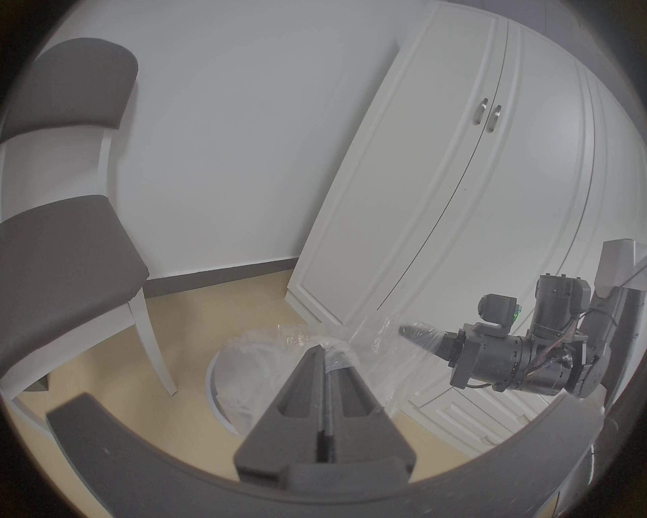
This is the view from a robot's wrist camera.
distance camera to the point at (320, 266): 71.6 cm
depth of the point at (196, 245): 58.4 cm
farthest of the point at (271, 232) and the point at (312, 157): the point at (271, 232)
